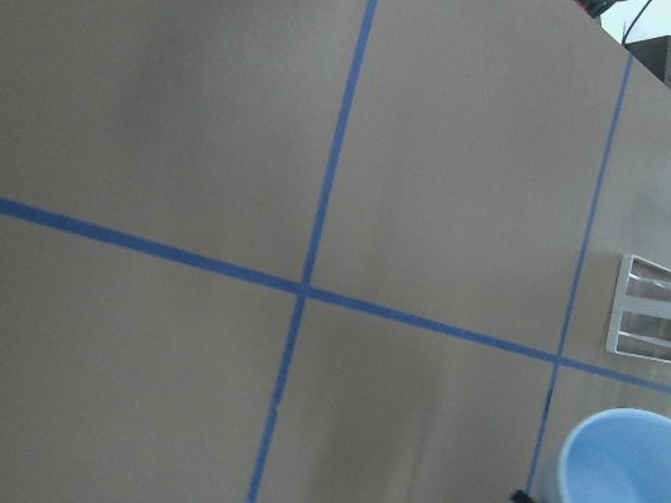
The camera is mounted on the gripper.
Work out how far the point at (522, 226) is from the camera's viewpoint.
=> 0.679m
Tell which is farther away: the point at (296, 49) or the point at (474, 277).
=> the point at (474, 277)
Which of these two is further from the camera: the point at (574, 353), the point at (365, 249)?
=> the point at (574, 353)
Which of the two, the point at (344, 394) or the point at (30, 456), is further from the camera?
=> the point at (344, 394)
Could you tell me how far apart the point at (474, 277) and the point at (365, 249) really are?
=> 0.154m
From the point at (296, 49), how far is the point at (574, 353)?
=> 0.525m
